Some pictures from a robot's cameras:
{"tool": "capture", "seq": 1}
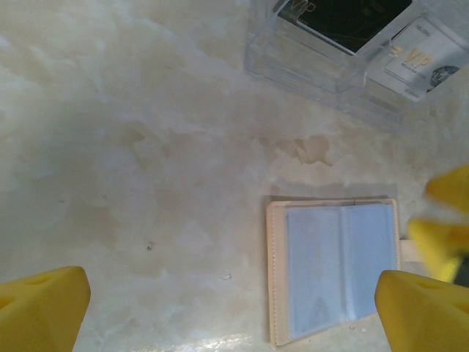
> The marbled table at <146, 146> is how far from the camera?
17.6 cm
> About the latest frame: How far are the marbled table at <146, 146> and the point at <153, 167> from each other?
1.3 cm
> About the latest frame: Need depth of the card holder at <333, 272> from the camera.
23.8 cm
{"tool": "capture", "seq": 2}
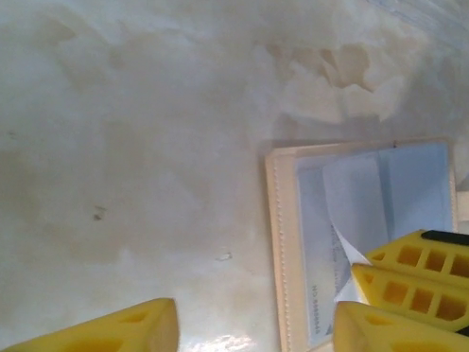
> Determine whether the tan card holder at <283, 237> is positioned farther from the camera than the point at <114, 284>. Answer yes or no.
Yes
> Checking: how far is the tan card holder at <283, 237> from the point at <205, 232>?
4.3 cm
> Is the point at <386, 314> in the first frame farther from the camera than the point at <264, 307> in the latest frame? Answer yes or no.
No
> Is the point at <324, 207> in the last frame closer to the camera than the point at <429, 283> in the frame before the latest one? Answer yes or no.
No
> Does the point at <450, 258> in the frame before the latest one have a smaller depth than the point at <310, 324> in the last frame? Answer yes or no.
Yes
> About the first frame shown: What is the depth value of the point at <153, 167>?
17.7 cm
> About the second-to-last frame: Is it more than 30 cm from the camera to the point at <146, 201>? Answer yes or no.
No
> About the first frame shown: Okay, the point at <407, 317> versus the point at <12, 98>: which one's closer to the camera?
The point at <407, 317>
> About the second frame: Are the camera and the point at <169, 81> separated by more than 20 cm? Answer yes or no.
No
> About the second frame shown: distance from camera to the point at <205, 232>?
16.2 cm
